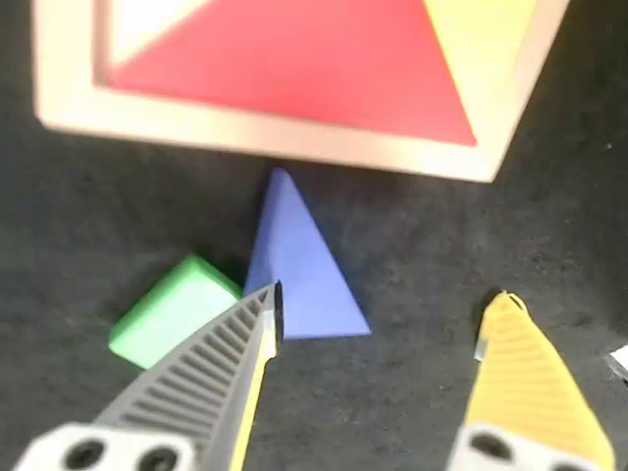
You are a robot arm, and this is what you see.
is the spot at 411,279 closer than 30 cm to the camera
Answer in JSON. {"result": true}
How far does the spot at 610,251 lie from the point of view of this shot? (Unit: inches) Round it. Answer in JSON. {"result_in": 7}
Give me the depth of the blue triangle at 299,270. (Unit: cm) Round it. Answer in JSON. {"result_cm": 13}
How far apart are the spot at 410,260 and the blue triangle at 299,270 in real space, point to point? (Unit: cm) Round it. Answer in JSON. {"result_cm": 4}
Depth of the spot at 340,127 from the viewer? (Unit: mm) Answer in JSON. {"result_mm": 116}
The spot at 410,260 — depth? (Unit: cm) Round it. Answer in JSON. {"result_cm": 15}
